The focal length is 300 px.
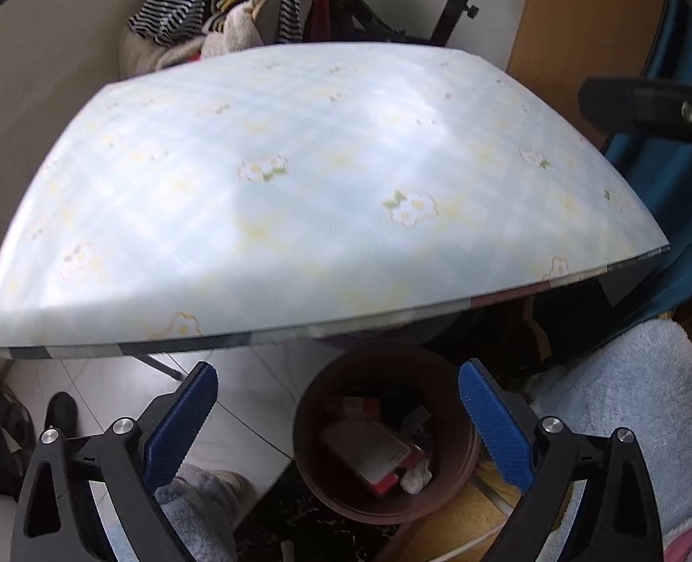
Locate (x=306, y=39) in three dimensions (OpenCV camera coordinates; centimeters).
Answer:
(-12.5, -81.4, 77.9)

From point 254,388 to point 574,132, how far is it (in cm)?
81.0

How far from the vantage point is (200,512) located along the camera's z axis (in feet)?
0.961

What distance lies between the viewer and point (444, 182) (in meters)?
0.253

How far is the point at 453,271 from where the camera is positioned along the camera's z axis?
0.693 feet

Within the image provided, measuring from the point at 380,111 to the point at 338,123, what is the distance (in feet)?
0.200

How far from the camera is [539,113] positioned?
368 millimetres

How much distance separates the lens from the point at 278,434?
22.74 inches

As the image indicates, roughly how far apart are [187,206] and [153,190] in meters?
0.054

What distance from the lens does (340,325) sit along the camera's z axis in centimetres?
19.9

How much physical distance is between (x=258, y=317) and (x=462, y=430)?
36.1cm

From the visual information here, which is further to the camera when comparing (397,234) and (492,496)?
(492,496)

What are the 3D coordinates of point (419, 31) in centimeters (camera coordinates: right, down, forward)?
(32.6, -105.9, 94.1)

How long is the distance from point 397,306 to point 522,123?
0.349 m

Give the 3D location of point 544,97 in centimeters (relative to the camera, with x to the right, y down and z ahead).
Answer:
(47.6, -43.1, 50.5)

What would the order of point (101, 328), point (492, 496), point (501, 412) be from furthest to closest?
point (492, 496)
point (101, 328)
point (501, 412)

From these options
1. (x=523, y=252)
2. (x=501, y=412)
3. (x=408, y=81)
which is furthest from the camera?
(x=408, y=81)

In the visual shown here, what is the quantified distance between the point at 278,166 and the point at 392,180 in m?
0.102

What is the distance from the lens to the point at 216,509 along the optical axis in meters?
0.339

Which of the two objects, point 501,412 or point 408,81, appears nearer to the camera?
point 501,412

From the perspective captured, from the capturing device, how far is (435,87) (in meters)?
0.366

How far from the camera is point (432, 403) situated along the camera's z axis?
1.603 ft

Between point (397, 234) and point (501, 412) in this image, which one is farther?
point (397, 234)
